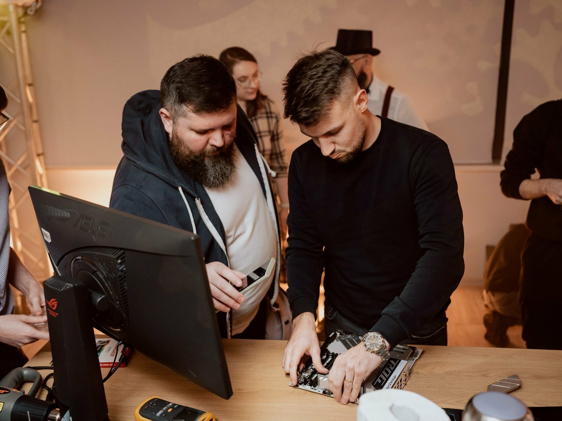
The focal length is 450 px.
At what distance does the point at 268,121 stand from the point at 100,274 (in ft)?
8.49

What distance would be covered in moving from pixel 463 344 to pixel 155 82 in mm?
3195

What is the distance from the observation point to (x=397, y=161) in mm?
1347

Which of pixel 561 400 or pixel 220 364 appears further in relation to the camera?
pixel 561 400

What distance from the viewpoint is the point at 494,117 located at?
12.3 feet

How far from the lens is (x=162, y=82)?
4.93 ft

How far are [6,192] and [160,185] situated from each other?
587mm

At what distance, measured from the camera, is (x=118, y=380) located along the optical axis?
1202 millimetres

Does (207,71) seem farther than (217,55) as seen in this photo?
No

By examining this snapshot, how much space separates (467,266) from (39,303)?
11.5 ft

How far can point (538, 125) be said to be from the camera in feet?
7.12

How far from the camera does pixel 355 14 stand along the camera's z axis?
11.9ft

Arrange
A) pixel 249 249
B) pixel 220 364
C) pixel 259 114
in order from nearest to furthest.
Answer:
1. pixel 220 364
2. pixel 249 249
3. pixel 259 114

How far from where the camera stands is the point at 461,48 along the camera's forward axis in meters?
3.64

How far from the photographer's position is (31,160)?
12.9 ft

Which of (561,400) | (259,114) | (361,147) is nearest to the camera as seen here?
(561,400)

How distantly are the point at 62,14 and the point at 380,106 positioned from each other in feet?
9.32

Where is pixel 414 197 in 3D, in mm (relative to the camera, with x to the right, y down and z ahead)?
(394, -39, 1323)

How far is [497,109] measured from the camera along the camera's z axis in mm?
3726

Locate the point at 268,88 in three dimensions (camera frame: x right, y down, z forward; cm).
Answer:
(-11, -105, 382)

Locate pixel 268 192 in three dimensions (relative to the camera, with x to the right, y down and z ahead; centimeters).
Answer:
(-5, -7, 174)

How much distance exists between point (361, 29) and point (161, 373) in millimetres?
3249

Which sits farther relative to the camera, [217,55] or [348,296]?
[217,55]
